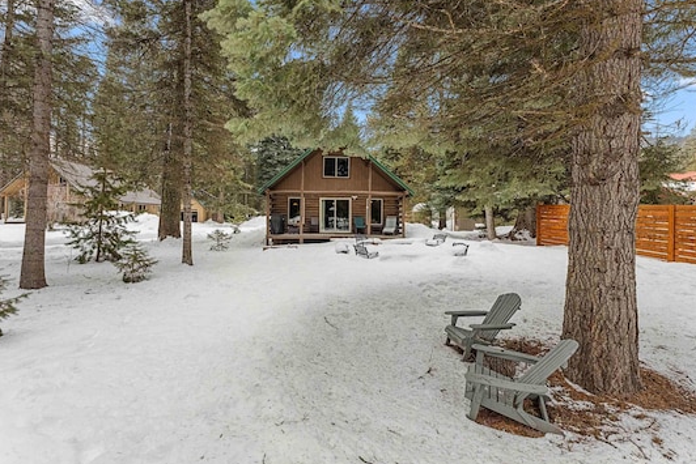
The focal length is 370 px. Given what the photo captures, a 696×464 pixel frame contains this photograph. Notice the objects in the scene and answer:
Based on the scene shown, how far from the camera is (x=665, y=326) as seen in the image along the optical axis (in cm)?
579

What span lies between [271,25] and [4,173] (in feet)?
36.9

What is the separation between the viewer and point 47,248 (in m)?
11.9

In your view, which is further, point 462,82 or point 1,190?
point 1,190

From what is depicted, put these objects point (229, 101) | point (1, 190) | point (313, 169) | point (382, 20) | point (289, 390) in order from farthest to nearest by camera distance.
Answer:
point (1, 190) → point (313, 169) → point (229, 101) → point (382, 20) → point (289, 390)

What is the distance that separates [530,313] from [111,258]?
398 inches

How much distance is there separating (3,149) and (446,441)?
12231 millimetres

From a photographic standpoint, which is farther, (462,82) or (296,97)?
(462,82)

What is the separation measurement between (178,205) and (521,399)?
48.7 ft

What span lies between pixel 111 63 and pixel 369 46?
26.2ft

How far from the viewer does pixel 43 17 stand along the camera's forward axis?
6322 millimetres

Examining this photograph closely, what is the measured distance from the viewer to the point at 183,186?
32.7ft

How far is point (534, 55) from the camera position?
4.81 meters

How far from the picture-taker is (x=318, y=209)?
60.2 feet

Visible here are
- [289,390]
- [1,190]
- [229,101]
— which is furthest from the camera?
[1,190]

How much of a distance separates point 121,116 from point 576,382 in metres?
10.9

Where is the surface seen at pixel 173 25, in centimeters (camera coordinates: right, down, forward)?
(-512, -606, 1029)

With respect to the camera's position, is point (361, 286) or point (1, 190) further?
point (1, 190)

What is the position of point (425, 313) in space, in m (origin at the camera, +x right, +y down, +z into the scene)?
(1.26, 1.31, 6.10)

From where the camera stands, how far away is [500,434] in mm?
3171

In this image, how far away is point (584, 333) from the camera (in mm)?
3972

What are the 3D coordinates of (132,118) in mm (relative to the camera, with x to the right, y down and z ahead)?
(-6535, -3469, 10737)

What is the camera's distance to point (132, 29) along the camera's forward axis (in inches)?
402
